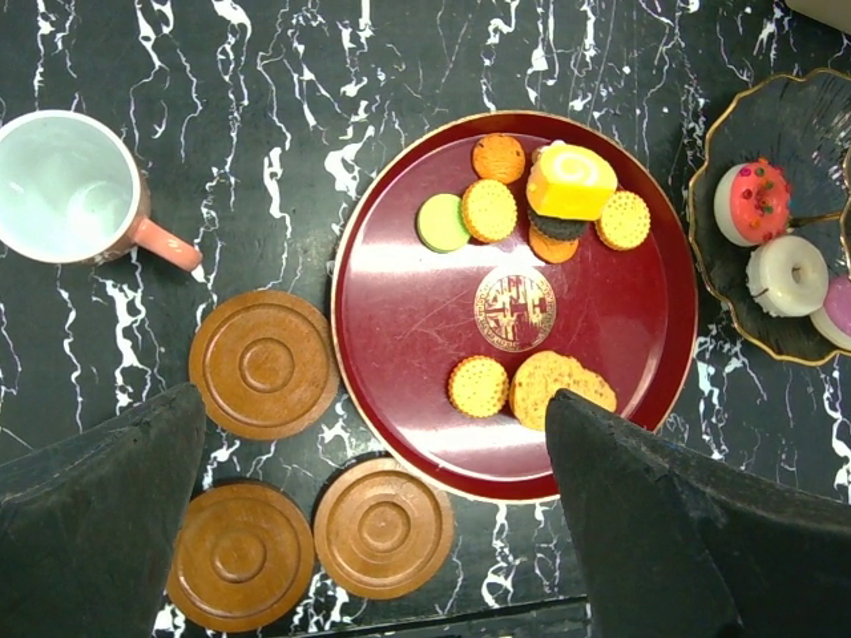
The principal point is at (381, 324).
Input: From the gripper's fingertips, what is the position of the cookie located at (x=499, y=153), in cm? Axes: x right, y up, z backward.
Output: [9.4, 15.2, -30.0]
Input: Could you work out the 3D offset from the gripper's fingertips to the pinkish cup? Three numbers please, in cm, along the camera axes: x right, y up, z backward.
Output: [-20.6, 10.4, -22.2]
